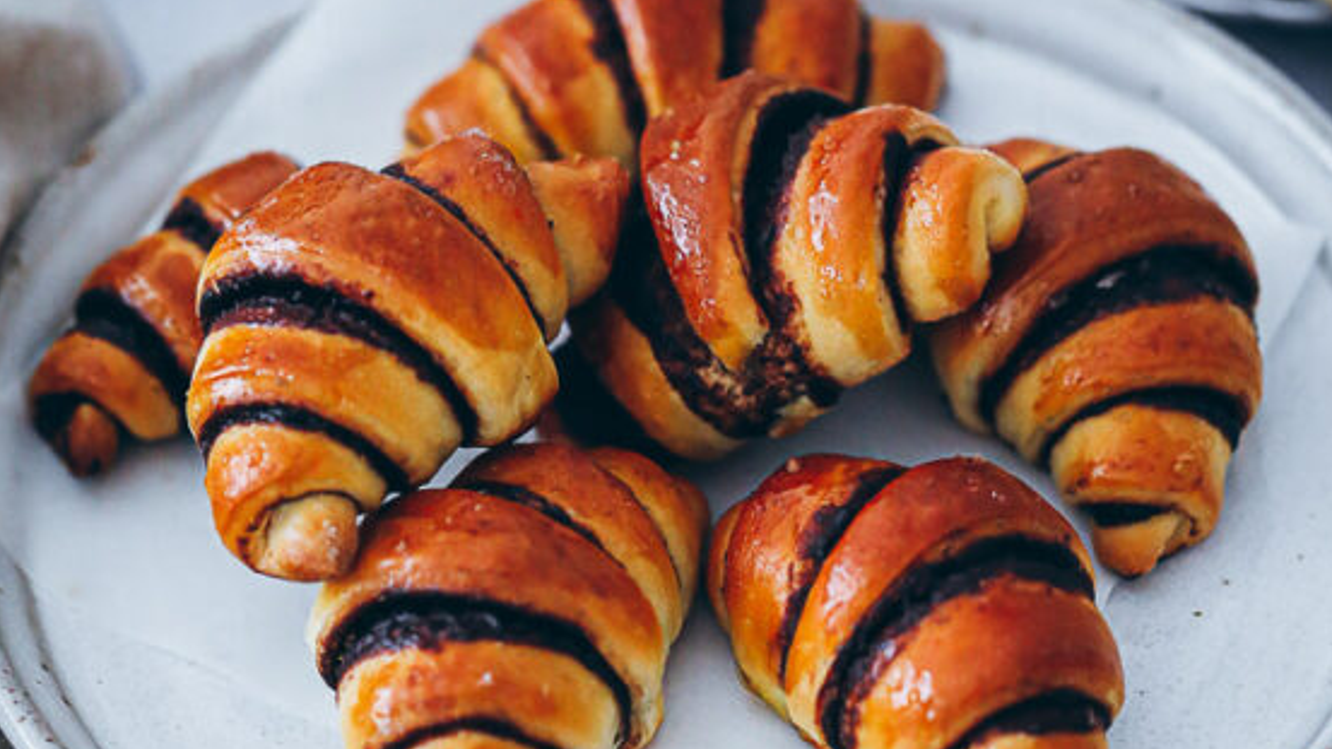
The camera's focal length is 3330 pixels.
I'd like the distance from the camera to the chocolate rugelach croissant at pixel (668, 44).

608 mm

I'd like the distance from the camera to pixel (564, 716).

535 mm

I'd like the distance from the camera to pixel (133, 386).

592 mm

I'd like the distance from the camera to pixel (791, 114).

577 mm

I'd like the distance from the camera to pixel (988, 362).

581 mm

